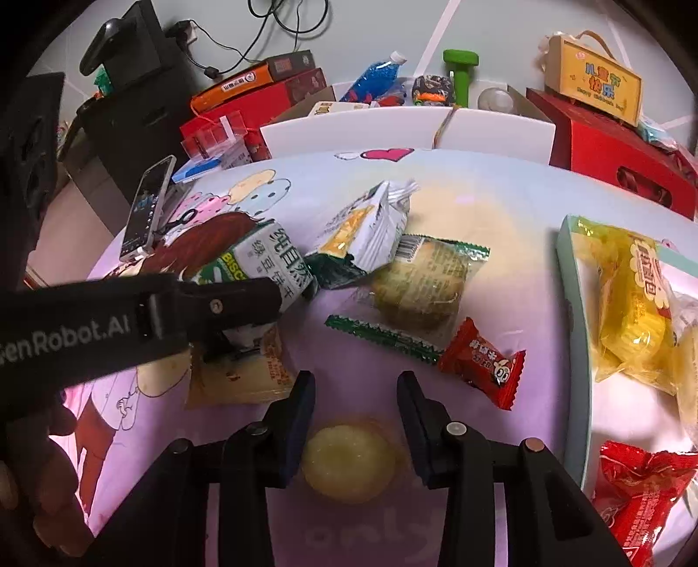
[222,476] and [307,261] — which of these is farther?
[307,261]

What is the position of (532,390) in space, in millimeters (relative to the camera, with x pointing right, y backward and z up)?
(86, -104, -40)

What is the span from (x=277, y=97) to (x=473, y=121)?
34.7cm

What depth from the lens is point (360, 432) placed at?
0.307 feet

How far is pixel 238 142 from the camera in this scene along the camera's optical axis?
422mm

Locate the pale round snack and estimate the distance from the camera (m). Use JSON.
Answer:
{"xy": [349, 462], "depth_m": 0.085}

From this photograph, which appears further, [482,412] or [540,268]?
[540,268]

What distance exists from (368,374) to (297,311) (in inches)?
2.26

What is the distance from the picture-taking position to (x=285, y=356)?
0.14 meters

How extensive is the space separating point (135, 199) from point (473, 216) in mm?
443

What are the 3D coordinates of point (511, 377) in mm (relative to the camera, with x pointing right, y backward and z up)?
(69, -100, -31)

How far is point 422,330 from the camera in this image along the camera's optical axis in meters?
0.13

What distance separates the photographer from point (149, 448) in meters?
0.12

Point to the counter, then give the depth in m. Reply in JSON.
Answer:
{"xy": [502, 210], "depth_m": 0.175}

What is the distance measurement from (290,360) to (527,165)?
0.29 meters

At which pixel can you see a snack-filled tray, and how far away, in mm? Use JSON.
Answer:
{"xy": [572, 279], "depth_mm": 113}

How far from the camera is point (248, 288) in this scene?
0.323 feet

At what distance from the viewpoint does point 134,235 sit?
0.852 ft

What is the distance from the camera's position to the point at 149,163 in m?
0.41

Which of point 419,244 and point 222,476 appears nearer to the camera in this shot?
point 222,476
